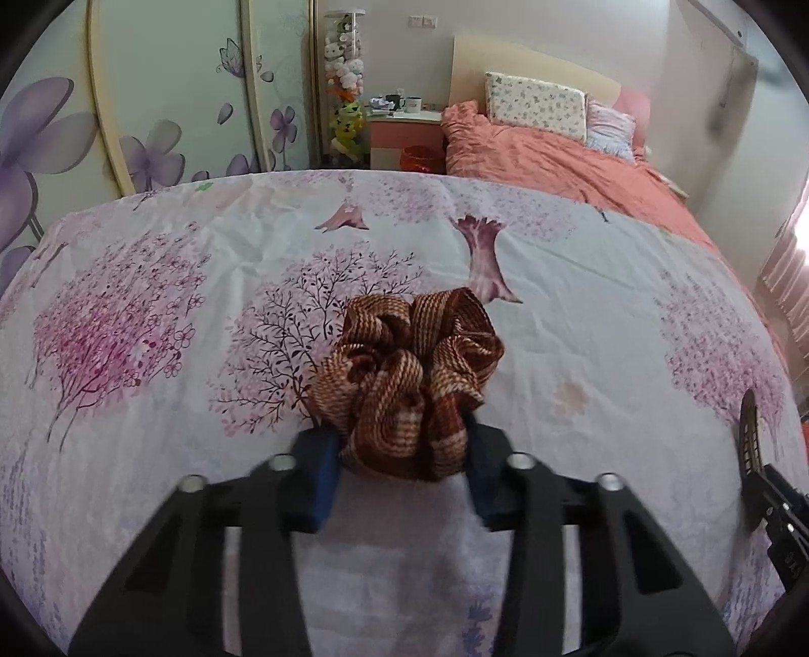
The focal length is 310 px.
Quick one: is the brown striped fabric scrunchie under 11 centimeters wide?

yes

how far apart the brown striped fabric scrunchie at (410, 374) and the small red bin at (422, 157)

Somewhere around 175.4 centimeters.

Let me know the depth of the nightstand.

I'd estimate 151.9 centimeters.

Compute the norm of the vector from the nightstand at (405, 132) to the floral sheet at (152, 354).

Somewhere around 180.0 centimeters.

